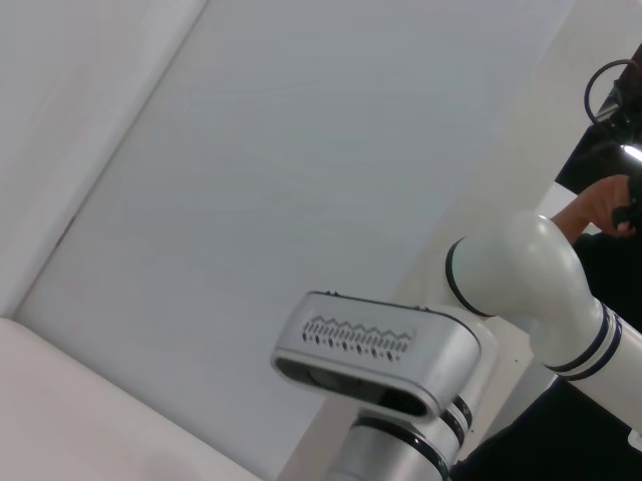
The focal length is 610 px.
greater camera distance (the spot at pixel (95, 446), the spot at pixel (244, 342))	spot at pixel (244, 342)
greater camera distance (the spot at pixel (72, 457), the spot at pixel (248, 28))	spot at pixel (248, 28)
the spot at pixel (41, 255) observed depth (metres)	0.731
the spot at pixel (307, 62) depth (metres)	0.737
